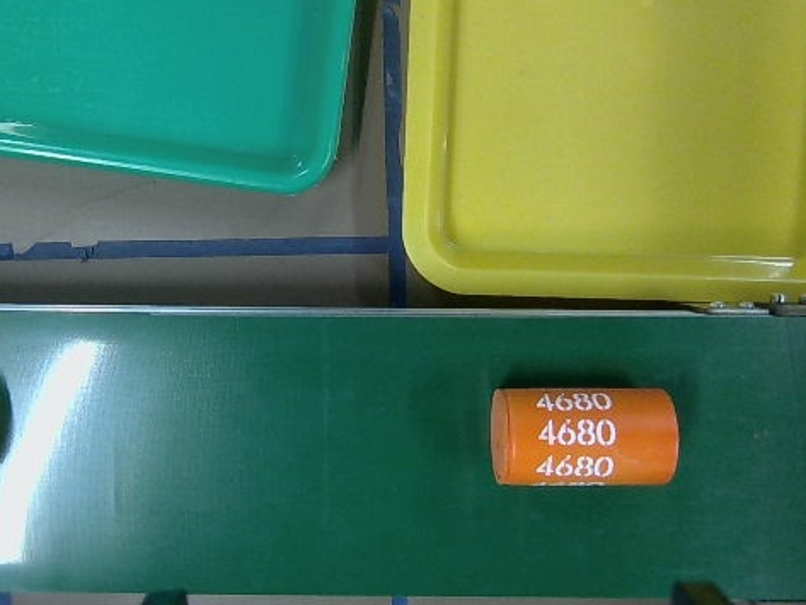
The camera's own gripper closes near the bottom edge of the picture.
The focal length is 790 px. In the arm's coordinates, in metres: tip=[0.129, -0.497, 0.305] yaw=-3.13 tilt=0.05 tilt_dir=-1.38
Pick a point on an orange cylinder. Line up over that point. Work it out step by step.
Orange cylinder: at (576, 437)
Spot straight below the gripper: (396, 404)
Offset right in the image ≈ 0.083 m
Offset up in the image ≈ -0.013 m
Image right, in the arm's axes = (cos(yaw), sin(yaw)) = (cos(-3.13), sin(-3.13)) = (-1.000, -0.012)
Image up, in the arm's axes = (-sin(yaw), cos(yaw)) = (0.012, -1.000)
Move = offset right × image right + offset up × image up = 0.083 × (-1.000, -0.012) + (-0.013) × (0.012, -1.000) = (-0.083, 0.012) m
Target = tip + move = (0.129, -0.497) + (-0.083, 0.012) = (0.046, -0.485) m
Length of the move = √((-0.083)² + 0.012²) = 0.084 m
Already lined up (within 0.02 m)? 0.084 ≥ 0.02, so no
